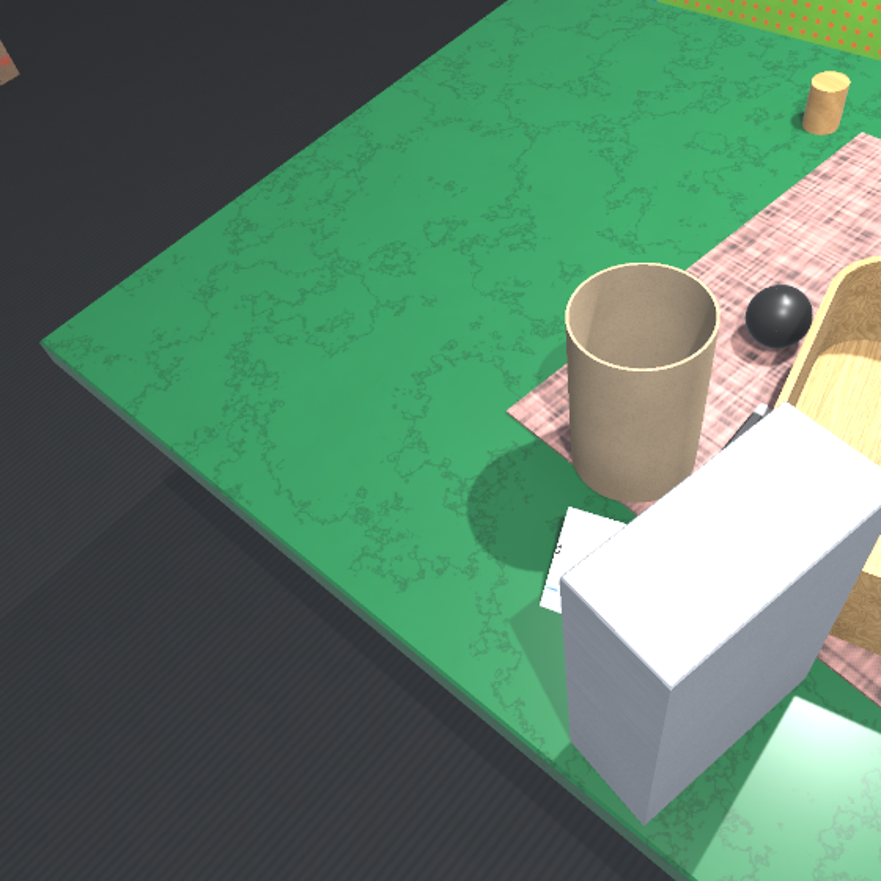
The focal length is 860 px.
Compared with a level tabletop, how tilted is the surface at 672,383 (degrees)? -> 90
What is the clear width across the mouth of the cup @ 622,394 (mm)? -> 77
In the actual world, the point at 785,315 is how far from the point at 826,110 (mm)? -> 257
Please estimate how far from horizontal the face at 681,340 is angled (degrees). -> 90
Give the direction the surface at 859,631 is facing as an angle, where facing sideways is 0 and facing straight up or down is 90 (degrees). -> 0
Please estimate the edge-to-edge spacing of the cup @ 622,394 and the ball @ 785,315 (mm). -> 77
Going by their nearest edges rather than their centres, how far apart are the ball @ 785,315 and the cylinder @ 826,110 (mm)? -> 221
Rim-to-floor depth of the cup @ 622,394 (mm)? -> 118
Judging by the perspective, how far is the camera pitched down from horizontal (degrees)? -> 52
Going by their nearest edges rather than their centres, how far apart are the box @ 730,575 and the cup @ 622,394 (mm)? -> 79
